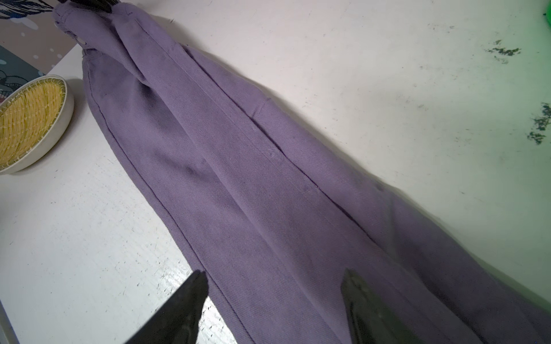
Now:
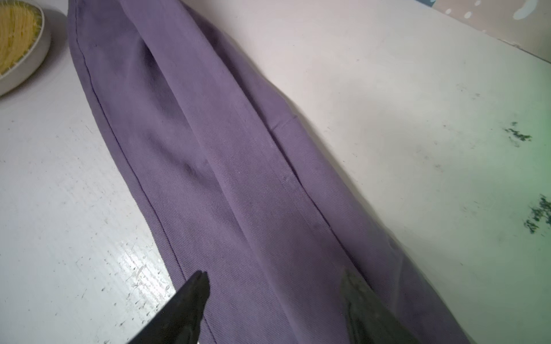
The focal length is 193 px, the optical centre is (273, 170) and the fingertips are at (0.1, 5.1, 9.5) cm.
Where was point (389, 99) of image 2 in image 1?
[361, 59]
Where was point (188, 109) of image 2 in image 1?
[182, 117]
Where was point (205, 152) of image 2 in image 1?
[201, 151]
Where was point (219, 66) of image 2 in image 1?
[203, 76]
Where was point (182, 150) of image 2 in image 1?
[183, 157]
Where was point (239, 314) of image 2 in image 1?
[250, 283]
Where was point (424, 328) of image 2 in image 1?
[427, 259]
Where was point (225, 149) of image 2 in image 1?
[216, 142]
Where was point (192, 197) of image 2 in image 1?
[196, 192]
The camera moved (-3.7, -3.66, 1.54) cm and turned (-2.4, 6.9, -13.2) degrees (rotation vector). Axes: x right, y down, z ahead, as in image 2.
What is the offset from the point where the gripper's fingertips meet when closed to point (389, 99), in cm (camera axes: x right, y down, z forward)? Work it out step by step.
In image 1: (361, 59)
Lens distortion: small, but non-square pixels can throw off triangulation
Depth by eye: about 25.8 cm
Right of the camera: about 15.6 cm
Down from the camera: about -8.8 cm
From the fingertips = (right, down, depth) - fingertips = (15.6, -8.8, 25.8) - (0.1, 5.1, 9.5) = (15.5, -13.9, 16.3) cm
Would the fingertips close on that exact spot? no
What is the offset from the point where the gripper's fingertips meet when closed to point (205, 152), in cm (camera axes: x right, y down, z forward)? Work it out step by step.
In image 1: (201, 151)
Lens distortion: small
Corrected for the turn = (201, 151) rotated by (2.4, -6.9, 13.2) degrees = (180, 122)
Shift in y = 122 - 152 = -30 px
Pixels from centre = 122 - 170 = -48 px
Depth = (focal length * move down - pixels from centre * move ahead) / shift = (193 * (-3.66) - (-48) * 1.54) / (-30) = (-706.38 - (-73.92)) / (-30) = -632.46 / (-30) = 21.1 cm
Right of the camera: about -7.4 cm
Down from the camera: about -1.8 cm
From the fingertips = (right, down, depth) - fingertips = (-7.4, -1.8, 21.1) - (0.1, 5.1, 9.5) = (-7.5, -6.9, 11.6) cm
Would the fingertips close on that exact spot? no
